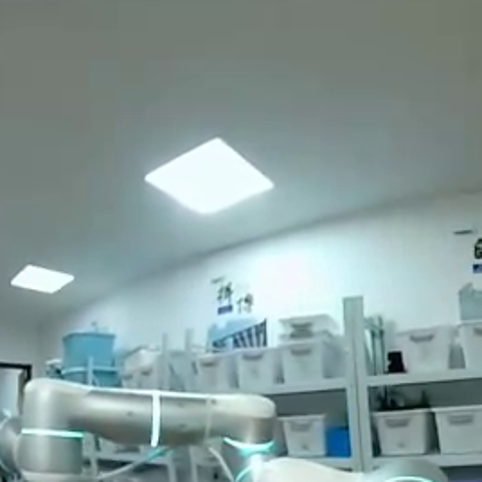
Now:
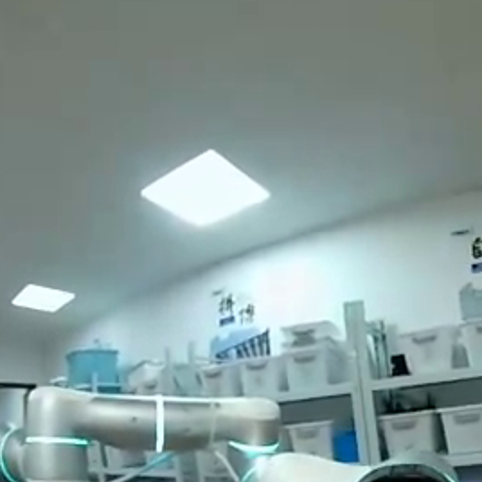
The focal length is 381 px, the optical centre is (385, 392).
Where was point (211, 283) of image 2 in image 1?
[211, 270]
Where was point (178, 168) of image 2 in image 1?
[183, 154]
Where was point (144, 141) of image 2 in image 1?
[151, 127]
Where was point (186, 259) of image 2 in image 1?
[187, 246]
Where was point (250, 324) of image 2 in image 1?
[248, 314]
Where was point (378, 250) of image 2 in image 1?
[380, 246]
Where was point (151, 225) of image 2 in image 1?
[154, 211]
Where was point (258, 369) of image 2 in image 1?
[254, 360]
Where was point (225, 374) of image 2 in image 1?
[221, 364]
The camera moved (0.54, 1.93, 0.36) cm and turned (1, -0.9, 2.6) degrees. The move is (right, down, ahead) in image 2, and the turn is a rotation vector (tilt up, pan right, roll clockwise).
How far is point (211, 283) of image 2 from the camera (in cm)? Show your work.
Match in image 1: (211, 270)
Lens distortion: too large to triangulate
Estimated depth ≈ 290.8 cm
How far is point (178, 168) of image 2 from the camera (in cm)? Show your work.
Match in image 1: (183, 154)
Lens distortion: too large to triangulate
Estimated depth ≈ 157.4 cm
